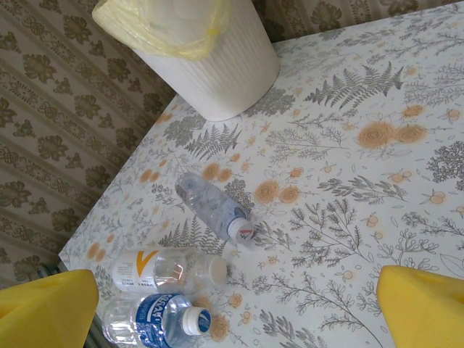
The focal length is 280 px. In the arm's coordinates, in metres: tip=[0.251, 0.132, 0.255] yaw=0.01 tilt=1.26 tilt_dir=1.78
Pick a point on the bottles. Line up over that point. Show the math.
Bottles: pixel (214, 206)
Going straight down, the gripper lands: below the image
Error right in the image ~ -0.155 m
Error up in the image ~ 0.216 m
Image right, in the arm's axes = (cos(yaw), sin(yaw)) = (cos(0.01), sin(0.01)) = (1.000, 0.010)
Image up, in the arm's axes = (-sin(yaw), cos(yaw)) = (-0.010, 1.000)
Move = error right * image right + error up * image up = -0.155 * (1.000, 0.010) + 0.216 * (-0.010, 1.000) = (-0.157, 0.214) m
Target = tip + move = (0.251, 0.132) + (-0.157, 0.214) = (0.094, 0.346) m
Length of the move = sqrt((-0.157)**2 + 0.214**2) = 0.265 m
Lined up before the move (within 0.02 m)? 0.265 >= 0.02, so no
